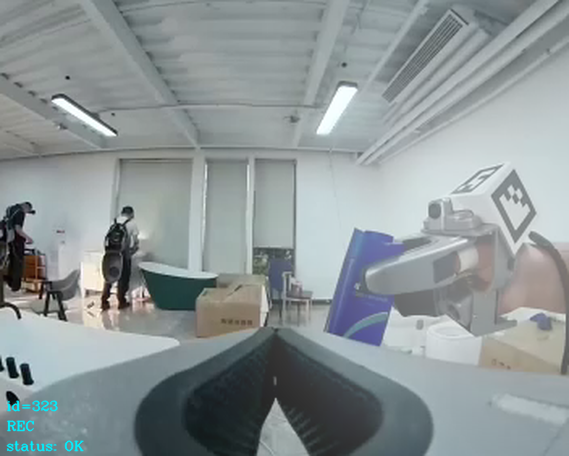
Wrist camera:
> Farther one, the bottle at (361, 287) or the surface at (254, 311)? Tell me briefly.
The surface at (254, 311), by depth.
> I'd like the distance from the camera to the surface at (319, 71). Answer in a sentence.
Its depth is about 210cm.
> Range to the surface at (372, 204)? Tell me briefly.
About 457cm from the camera.
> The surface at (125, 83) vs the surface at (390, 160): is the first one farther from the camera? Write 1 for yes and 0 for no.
0
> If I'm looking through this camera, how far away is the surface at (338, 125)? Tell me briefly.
About 363cm.
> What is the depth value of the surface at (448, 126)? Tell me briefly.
Somewhere near 266cm.
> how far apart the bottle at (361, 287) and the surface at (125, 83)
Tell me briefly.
Somewhere around 339cm.
